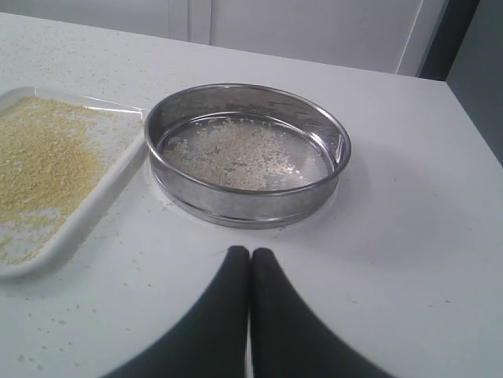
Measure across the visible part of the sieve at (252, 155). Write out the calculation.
Physical size ≈ 18.4 cm
Edge pixels: (150, 155), (349, 155)
Size in pixels = 349 - 150 = 199 px
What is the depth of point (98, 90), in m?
0.527
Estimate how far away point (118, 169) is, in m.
0.388
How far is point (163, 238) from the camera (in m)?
0.323
